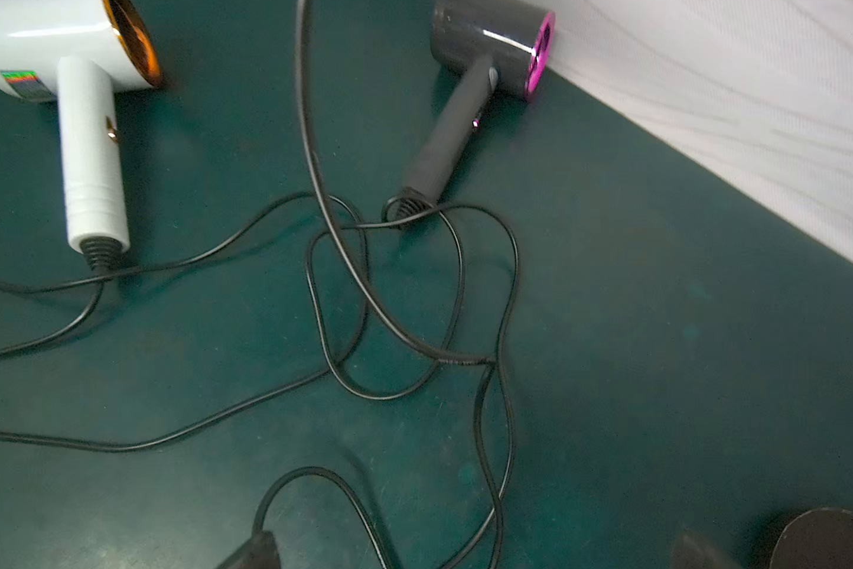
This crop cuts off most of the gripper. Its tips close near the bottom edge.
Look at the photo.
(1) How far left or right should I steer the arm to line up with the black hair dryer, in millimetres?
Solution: right 15 millimeters
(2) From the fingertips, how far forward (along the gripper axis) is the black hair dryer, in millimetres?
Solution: 414 millimeters
